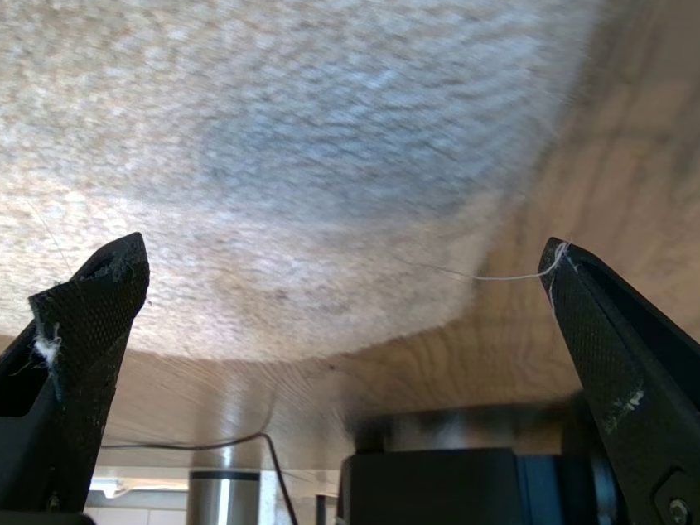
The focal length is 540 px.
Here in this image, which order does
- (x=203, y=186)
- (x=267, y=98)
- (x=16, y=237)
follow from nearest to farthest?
(x=267, y=98) < (x=203, y=186) < (x=16, y=237)

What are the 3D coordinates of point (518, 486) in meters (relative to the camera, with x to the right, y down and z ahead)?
(0.142, 0.192, 0.464)

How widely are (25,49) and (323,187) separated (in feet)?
0.302

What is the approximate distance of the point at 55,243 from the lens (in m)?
0.208

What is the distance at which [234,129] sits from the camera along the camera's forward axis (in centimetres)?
15.4

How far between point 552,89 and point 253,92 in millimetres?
73

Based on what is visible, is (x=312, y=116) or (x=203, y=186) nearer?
(x=312, y=116)

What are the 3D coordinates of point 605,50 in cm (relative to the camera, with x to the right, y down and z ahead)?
(5.5, -4.6, 12.3)

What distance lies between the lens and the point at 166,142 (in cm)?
15.7

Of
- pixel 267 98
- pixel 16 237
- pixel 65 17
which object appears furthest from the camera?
pixel 16 237

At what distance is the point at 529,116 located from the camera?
136mm

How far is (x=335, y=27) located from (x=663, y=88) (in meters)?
0.077

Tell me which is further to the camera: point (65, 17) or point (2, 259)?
point (2, 259)

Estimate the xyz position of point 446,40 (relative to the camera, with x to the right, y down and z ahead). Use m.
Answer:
(0.023, -0.053, 0.133)

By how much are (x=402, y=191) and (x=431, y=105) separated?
39 mm

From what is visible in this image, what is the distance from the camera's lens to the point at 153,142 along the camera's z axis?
6.18 inches

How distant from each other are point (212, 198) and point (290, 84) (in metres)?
0.057

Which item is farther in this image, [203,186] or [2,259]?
[2,259]

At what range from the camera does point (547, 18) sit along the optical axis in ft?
0.386

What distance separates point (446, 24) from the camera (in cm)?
12.9

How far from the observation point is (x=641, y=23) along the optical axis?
0.118 metres

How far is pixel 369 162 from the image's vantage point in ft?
0.553

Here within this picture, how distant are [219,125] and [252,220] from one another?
0.157 feet
